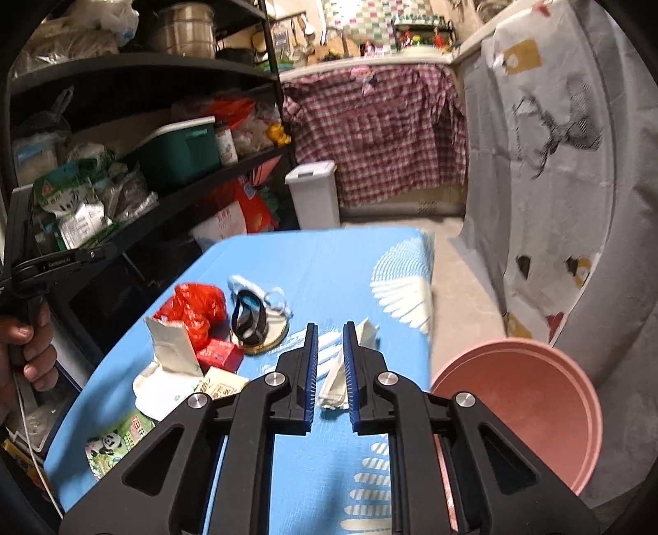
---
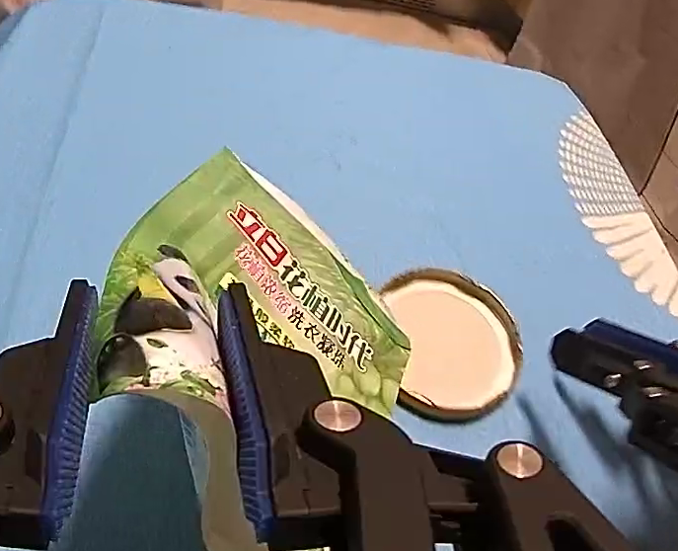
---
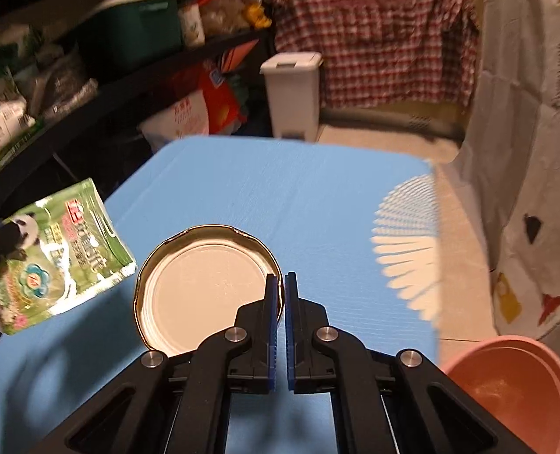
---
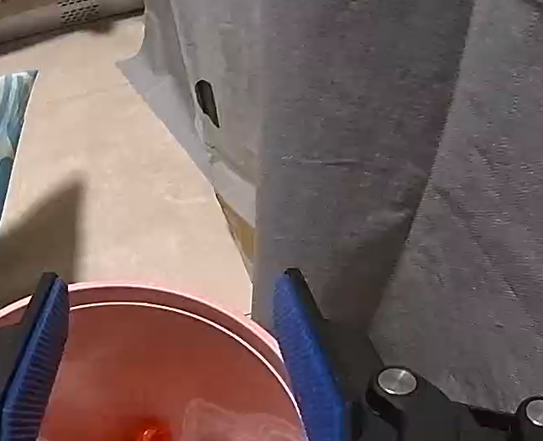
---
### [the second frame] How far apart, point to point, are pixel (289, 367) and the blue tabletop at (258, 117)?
11.2 in

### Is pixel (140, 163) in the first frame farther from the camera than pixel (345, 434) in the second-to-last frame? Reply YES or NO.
YES

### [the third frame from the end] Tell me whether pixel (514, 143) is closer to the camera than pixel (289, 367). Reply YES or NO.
NO

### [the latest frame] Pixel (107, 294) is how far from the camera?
12.7 in

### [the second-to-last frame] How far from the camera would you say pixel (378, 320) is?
8.2 in

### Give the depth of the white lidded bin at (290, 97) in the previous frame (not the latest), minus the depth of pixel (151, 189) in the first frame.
14.2 in

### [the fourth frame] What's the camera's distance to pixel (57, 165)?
33.0 in

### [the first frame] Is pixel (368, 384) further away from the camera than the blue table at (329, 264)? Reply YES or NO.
NO

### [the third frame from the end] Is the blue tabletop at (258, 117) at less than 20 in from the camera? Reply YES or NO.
YES

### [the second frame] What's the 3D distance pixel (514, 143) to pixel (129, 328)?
14.5 in

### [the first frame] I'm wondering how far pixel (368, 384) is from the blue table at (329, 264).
13.7 in

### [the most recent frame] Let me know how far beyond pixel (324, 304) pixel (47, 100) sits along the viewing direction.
27.4 in

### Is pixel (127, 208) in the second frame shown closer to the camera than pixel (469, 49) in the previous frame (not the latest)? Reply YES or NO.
YES

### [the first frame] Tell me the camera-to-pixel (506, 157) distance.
18.1 in

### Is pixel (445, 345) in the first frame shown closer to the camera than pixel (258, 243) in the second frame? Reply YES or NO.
NO

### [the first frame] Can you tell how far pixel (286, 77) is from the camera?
36.6 in

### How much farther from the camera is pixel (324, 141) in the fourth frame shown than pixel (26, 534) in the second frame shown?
6.7 in

